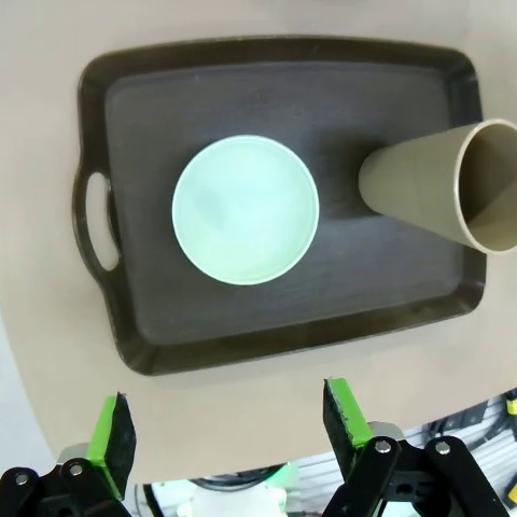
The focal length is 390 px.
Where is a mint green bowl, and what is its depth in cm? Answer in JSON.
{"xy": [245, 208], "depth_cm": 34.3}
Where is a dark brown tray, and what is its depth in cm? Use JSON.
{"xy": [248, 75], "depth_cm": 32.5}
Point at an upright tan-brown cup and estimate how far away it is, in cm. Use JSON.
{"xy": [451, 189], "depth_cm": 20.5}
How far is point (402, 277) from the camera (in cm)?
39.6
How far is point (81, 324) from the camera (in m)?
0.349
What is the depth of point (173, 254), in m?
0.349
